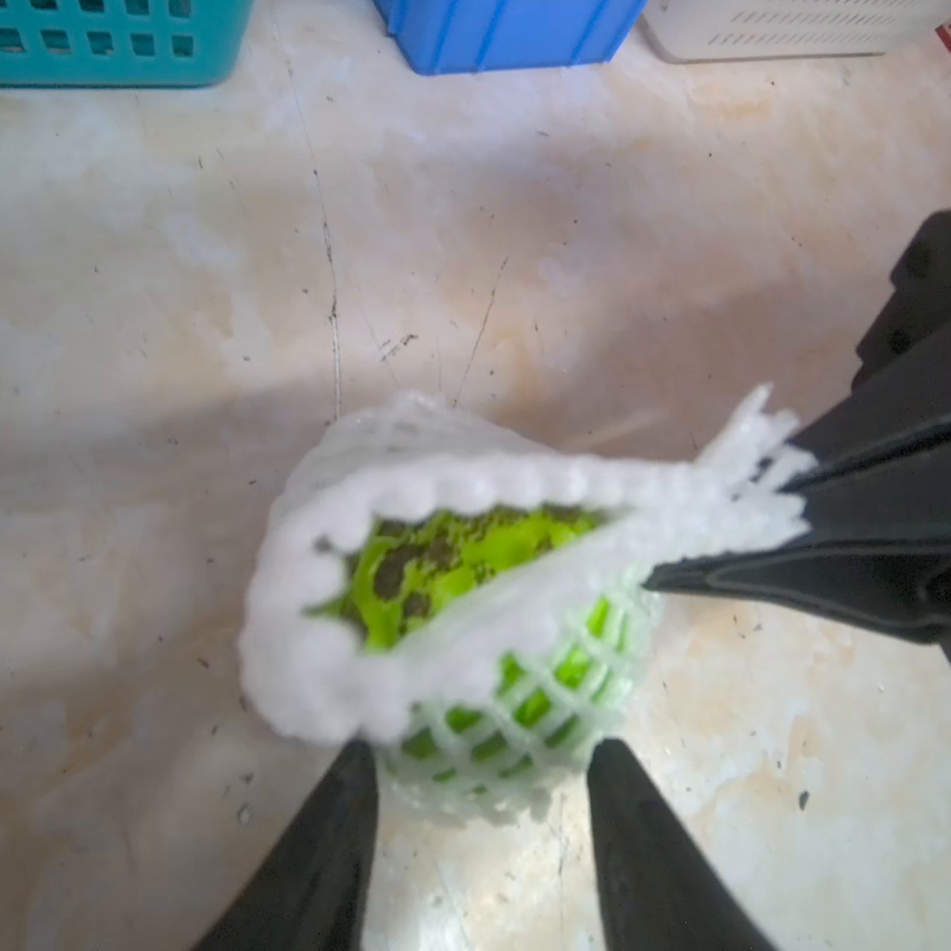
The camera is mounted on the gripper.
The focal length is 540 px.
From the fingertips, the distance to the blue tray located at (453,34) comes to 23.6 cm.
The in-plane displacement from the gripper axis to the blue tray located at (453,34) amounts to 1.0 cm to the left and 13.5 cm up.
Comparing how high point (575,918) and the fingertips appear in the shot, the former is lower.
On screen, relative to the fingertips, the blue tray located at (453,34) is higher.
